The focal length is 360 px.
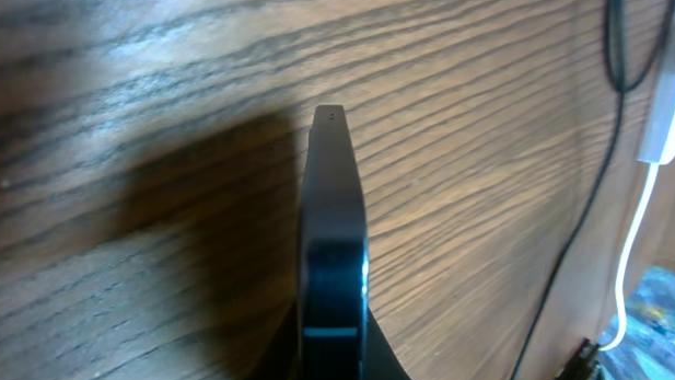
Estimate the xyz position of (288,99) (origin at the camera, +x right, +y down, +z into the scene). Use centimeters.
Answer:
(-1.6, -3.0, 11.6)

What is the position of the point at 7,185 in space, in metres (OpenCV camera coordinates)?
(-0.074, -0.001, 0.079)

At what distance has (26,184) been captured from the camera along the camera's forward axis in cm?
8.1

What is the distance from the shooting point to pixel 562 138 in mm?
262

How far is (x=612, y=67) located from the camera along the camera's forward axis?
285 millimetres

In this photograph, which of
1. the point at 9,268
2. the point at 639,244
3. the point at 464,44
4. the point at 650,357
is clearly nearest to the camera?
the point at 9,268

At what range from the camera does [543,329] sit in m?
0.373

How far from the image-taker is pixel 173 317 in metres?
0.111

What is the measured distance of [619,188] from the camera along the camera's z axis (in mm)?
406

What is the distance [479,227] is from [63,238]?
0.674ft

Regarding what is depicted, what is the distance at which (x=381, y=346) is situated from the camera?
0.067 m

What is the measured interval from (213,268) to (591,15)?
282 millimetres

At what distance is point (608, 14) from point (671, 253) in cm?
80.4

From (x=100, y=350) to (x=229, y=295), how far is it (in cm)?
3.9

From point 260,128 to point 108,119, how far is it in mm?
41

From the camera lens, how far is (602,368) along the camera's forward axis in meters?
0.527

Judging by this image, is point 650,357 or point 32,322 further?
point 650,357

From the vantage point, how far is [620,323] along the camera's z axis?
569 millimetres

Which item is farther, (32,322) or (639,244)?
(639,244)

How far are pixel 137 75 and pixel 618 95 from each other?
0.382 meters

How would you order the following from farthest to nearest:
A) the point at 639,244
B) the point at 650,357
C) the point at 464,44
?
the point at 650,357
the point at 639,244
the point at 464,44

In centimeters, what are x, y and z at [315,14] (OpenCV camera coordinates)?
(-0.7, -5.6, 11.4)

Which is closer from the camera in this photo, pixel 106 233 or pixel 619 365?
pixel 106 233
